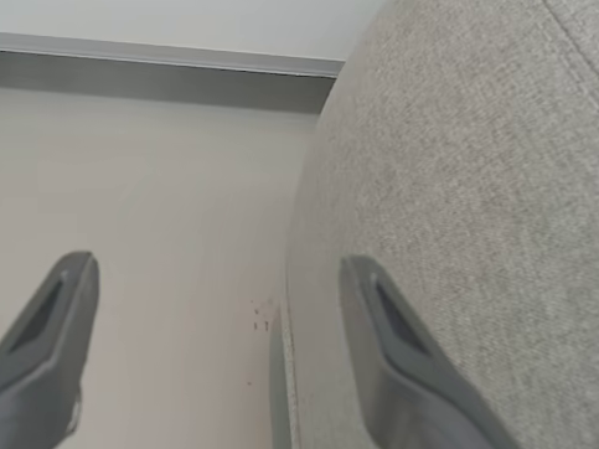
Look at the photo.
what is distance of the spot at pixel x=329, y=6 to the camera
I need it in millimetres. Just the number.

584

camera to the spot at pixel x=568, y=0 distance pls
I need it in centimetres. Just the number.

19.8

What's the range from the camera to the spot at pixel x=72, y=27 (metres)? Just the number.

0.575

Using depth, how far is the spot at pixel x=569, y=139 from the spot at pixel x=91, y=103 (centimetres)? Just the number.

58.4

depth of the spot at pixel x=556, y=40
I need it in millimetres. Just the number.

190

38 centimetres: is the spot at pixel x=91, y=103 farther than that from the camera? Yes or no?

Yes.

